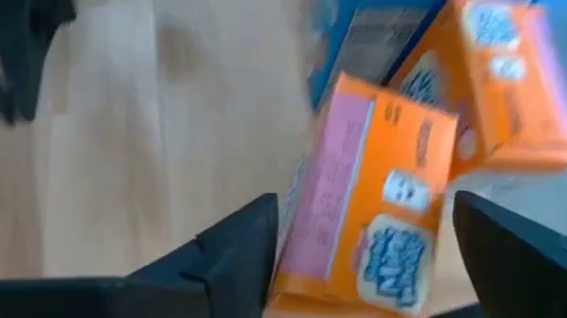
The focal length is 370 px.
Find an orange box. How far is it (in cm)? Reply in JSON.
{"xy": [354, 276], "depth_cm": 8.7}
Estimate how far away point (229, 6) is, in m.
0.262
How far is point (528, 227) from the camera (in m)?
0.079
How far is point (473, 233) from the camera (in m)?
0.092
